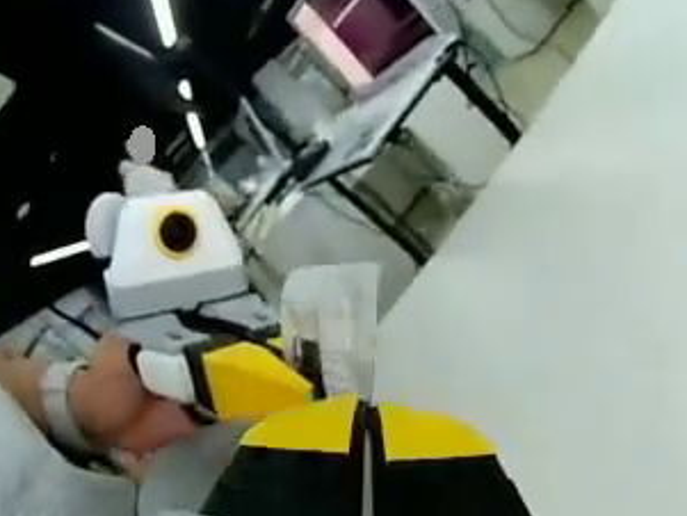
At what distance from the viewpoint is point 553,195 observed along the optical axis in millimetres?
411

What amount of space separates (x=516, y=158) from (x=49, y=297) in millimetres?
5452

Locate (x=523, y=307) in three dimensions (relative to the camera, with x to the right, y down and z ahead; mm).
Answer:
(133, 40, 342)

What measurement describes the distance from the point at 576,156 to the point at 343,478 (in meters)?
0.426

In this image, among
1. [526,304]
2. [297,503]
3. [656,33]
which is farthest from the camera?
[656,33]

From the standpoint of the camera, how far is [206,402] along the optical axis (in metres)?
0.184

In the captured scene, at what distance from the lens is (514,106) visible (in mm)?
2817

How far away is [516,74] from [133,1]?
2.958 m

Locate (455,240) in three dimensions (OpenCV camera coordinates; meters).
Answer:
(0.122, -0.017, 0.519)

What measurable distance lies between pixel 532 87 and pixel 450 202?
121.1 centimetres

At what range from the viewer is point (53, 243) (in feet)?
15.439

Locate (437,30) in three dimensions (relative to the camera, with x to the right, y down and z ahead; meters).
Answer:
(0.140, -0.337, 0.654)

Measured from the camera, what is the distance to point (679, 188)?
0.269 m

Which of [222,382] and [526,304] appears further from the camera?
[526,304]

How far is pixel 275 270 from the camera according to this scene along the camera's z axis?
70.01 inches

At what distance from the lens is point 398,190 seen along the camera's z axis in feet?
7.883

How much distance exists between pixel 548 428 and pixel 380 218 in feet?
4.732

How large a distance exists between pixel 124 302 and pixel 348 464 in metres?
0.193

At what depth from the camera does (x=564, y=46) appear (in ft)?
8.909

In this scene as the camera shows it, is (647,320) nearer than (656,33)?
Yes

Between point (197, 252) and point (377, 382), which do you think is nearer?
point (197, 252)

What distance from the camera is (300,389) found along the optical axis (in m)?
0.159

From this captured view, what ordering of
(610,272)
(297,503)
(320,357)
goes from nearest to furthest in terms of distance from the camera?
1. (297,503)
2. (320,357)
3. (610,272)
